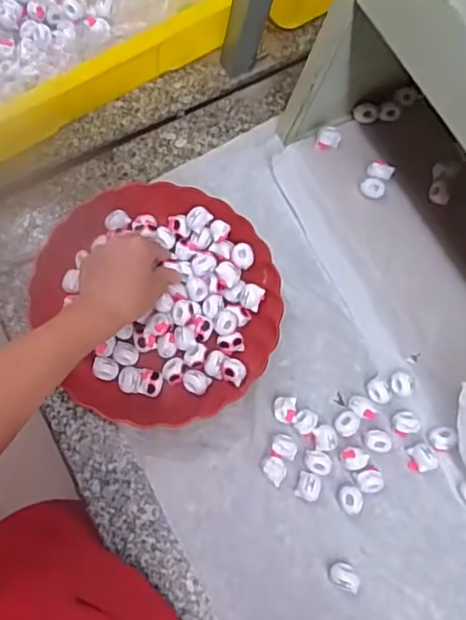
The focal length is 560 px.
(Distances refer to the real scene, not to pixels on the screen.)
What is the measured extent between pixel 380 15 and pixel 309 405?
0.360 meters

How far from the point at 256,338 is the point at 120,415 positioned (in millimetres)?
158

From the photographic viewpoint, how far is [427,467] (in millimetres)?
592

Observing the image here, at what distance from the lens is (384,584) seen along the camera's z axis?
571mm

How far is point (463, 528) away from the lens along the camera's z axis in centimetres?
59.7

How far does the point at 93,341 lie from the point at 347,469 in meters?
0.287

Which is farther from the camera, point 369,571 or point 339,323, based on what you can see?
point 339,323

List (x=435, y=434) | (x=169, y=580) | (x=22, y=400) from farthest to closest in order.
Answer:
(x=435, y=434)
(x=169, y=580)
(x=22, y=400)

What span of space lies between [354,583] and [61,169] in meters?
0.512

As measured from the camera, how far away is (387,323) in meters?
0.624

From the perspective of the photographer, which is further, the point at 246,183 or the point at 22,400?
the point at 246,183

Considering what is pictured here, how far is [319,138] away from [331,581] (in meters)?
0.453

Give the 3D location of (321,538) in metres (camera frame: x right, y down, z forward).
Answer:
(0.078, 0.219, 0.570)

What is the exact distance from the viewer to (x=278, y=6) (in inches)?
26.67

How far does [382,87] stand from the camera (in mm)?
655

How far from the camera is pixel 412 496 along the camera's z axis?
596 millimetres

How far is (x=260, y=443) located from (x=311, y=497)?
0.067 meters

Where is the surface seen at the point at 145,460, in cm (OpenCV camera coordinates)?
(-9.1, 14.8, 55.5)

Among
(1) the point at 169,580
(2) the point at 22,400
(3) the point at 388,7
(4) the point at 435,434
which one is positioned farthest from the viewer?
(4) the point at 435,434

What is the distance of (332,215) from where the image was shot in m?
0.640

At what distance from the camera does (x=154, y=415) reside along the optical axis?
1.826 feet

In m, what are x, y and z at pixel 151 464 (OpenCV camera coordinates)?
(-0.084, 0.152, 0.555)

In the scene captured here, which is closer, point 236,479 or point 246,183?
point 236,479
